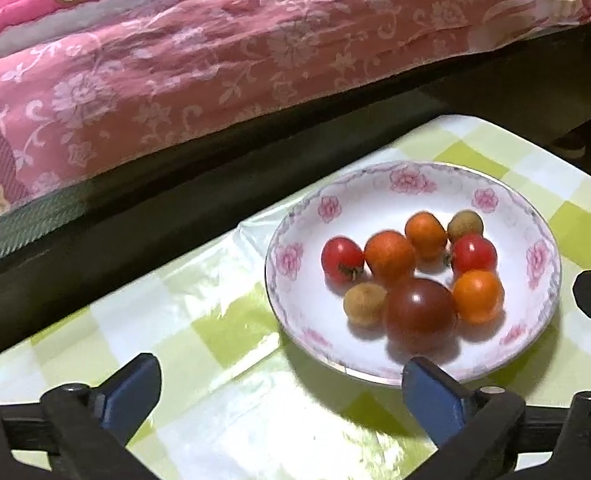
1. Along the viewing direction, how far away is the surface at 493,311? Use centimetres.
About 23.5cm from the camera.
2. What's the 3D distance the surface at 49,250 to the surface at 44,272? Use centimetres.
About 1.9cm.
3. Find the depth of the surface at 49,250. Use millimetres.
I'd say 301mm.
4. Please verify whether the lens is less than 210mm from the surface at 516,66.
no
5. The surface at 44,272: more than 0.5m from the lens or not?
no
